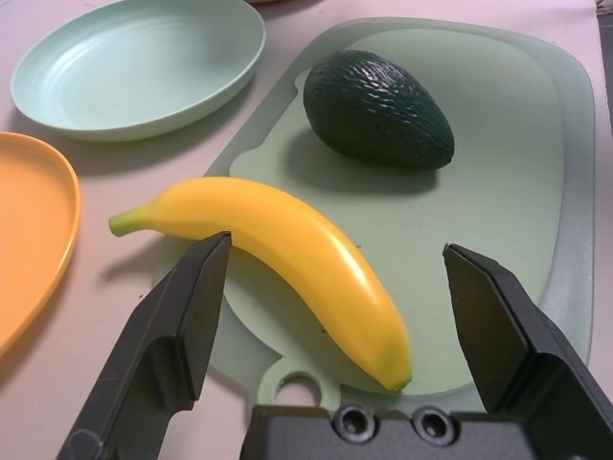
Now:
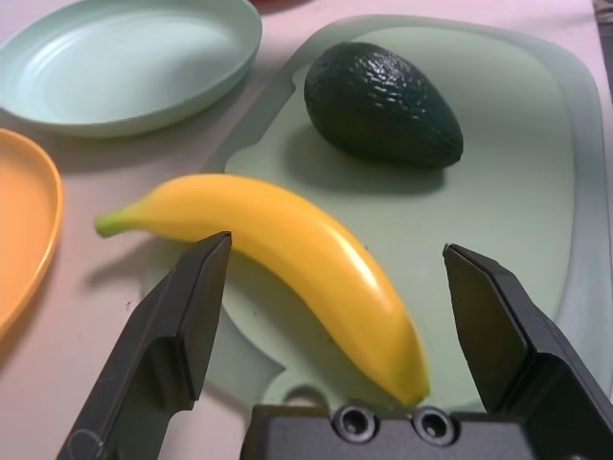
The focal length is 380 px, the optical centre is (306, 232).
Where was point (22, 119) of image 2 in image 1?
[43, 126]
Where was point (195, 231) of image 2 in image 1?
[201, 230]
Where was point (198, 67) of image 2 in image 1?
[206, 72]
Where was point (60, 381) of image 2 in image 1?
[81, 366]
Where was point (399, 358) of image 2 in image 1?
[383, 347]
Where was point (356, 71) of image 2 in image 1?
[351, 79]
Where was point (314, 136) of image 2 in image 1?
[313, 139]
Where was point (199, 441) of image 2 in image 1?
[204, 420]
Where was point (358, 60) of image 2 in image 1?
[352, 68]
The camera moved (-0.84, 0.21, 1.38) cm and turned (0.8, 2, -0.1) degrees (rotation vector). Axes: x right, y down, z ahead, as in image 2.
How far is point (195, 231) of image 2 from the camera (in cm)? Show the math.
In image 1: (201, 230)
Lens distortion: small
With the camera's turn undone = (201, 230) rotated by (-0.8, -2, 0.1) degrees = (187, 235)
Shift in x = 187 - 195 = -8 px, too small to triangulate
Depth by eye: about 17.7 cm
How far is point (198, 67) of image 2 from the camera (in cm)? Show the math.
In image 1: (206, 72)
Lens distortion: small
With the camera's turn undone = (206, 72) rotated by (-0.8, -2, 0.1) degrees = (193, 76)
Shift in y = 76 - 67 = 9 px, too small to triangulate
Depth by eye: about 30.3 cm
